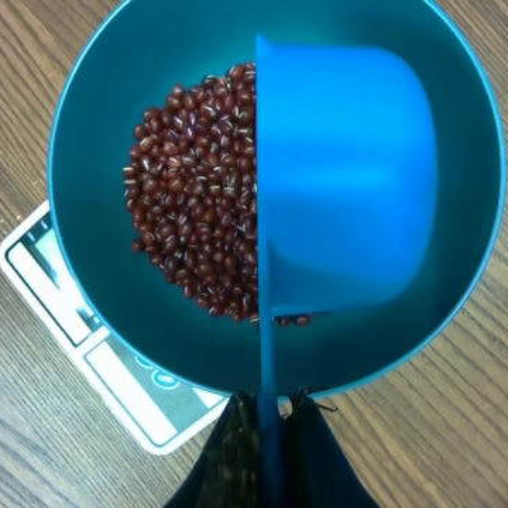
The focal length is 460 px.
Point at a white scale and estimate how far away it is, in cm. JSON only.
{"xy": [162, 408], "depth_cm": 25.5}
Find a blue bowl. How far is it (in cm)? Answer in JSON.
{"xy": [140, 57], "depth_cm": 19.1}
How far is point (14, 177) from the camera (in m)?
0.274
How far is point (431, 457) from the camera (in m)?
0.268
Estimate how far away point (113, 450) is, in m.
0.273
